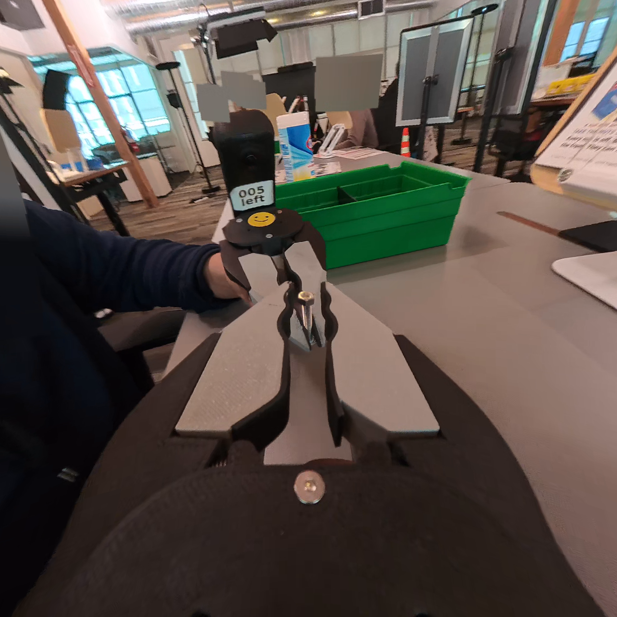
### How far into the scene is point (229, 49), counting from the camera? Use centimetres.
About 125.8 cm.

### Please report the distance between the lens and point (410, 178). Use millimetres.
Around 510 mm.

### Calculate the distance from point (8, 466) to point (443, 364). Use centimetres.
About 38.5 cm, straight-line.

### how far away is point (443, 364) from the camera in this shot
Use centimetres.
Approximately 24.6 cm.

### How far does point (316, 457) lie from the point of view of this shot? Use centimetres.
19.8 cm from the camera.

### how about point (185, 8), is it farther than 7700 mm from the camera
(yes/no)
no

